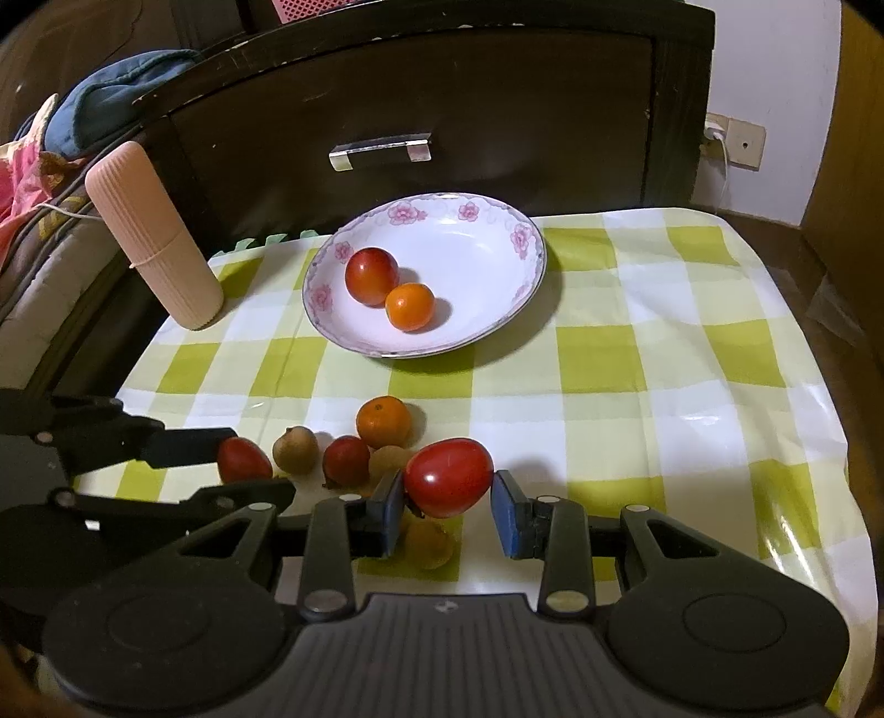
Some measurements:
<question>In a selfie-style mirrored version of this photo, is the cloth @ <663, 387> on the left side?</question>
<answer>Yes</answer>
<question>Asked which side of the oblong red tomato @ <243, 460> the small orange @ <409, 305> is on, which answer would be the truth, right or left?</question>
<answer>Right</answer>
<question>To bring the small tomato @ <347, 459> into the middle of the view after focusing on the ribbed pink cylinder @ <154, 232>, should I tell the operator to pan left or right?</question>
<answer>Right</answer>
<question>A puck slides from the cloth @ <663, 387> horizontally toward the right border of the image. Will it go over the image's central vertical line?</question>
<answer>No</answer>
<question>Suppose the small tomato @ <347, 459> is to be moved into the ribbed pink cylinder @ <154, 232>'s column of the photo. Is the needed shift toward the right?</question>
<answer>No</answer>
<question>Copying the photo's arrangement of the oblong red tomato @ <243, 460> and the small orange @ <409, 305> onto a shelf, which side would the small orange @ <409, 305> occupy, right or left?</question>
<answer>Right</answer>
